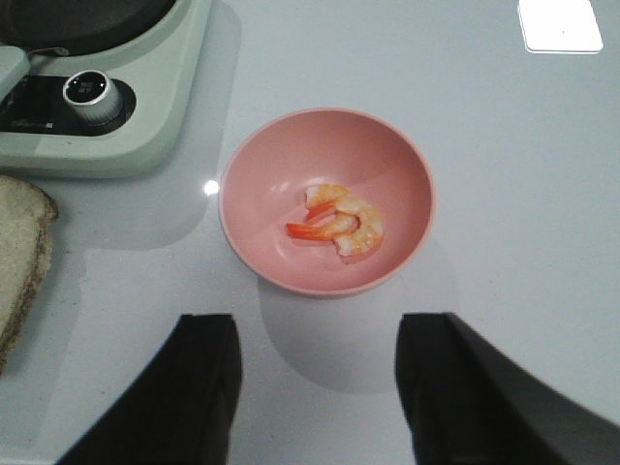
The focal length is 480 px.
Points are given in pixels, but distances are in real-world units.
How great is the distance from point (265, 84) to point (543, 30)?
0.253 metres

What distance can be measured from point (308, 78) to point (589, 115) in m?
0.231

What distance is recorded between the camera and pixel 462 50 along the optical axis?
0.425 m

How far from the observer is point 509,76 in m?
0.409

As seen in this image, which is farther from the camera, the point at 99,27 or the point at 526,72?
the point at 526,72

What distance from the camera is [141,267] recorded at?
348 millimetres

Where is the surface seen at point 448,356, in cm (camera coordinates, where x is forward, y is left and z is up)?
(9.6, -2.8, -2.7)

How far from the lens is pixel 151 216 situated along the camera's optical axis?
1.202 ft

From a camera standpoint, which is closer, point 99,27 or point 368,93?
point 99,27

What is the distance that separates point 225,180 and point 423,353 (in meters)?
0.215

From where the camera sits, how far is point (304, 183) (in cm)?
34.7

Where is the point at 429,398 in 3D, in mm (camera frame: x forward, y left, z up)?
(86, -22, -32)

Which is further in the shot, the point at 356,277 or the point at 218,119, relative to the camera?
the point at 218,119

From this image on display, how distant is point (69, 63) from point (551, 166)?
370 millimetres

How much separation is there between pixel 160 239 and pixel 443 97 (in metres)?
0.257

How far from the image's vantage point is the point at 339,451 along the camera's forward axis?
28.8cm

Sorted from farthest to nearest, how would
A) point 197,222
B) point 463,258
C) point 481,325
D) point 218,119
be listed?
point 218,119 > point 197,222 > point 463,258 > point 481,325

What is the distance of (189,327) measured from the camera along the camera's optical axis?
0.343 ft

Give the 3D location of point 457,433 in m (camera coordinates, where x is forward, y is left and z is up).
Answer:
(0.078, -0.024, -0.034)

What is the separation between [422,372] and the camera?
0.302 ft

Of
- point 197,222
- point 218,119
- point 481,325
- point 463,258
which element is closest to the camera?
point 481,325

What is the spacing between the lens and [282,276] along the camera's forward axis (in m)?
0.309

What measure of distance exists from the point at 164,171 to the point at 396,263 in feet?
0.672
